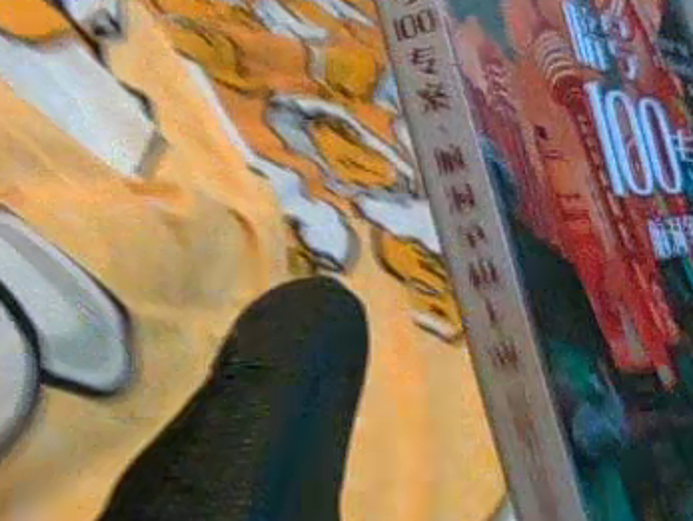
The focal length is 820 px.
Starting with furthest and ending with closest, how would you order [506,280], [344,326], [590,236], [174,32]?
[174,32], [590,236], [506,280], [344,326]

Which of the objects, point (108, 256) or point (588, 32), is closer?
point (588, 32)

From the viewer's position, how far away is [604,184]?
0.159 metres

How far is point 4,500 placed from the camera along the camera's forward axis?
0.900 feet

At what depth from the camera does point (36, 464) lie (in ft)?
0.944

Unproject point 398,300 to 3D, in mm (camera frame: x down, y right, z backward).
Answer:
(30, 39, -582)

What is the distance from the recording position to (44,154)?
0.420 metres

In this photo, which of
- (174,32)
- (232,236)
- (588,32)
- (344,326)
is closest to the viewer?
(344,326)

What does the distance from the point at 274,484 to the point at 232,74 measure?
0.685 m

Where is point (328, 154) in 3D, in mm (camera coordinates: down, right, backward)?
(-94, -13, -740)

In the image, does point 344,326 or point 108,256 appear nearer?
point 344,326

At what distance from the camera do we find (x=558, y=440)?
0.379 ft

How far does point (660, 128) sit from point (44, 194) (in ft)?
0.941

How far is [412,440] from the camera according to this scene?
46.3cm

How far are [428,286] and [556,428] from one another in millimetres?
522

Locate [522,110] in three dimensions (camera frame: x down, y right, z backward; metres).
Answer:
(-0.026, 0.031, -0.138)

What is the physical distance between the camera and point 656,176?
0.600 ft

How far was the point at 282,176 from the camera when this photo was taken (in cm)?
62.9

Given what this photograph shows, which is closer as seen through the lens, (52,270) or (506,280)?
(506,280)

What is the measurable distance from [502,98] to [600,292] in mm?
40

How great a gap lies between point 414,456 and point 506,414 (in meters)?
0.346

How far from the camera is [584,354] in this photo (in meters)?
0.129

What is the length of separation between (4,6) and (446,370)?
354 mm
